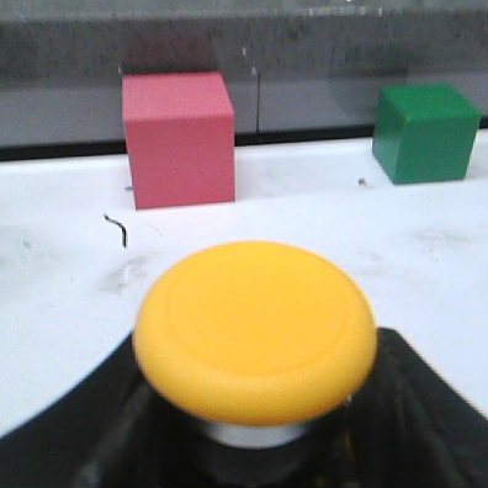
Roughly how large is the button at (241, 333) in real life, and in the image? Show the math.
Physical size ≈ 3.7 cm
Opposite edges: (133, 333), (375, 333)
Size in pixels = 375 - 133 = 242 px
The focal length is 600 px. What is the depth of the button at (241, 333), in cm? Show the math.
Depth = focal length * physical size / size in pixels = 600 * 3.7 / 242 = 9.2 cm
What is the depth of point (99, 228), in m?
0.34
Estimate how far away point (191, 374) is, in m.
0.08
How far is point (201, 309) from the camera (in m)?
0.09
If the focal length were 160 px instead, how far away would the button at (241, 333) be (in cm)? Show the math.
Depth = focal length * physical size / size in pixels = 160 * 3.7 / 242 = 2.4 cm
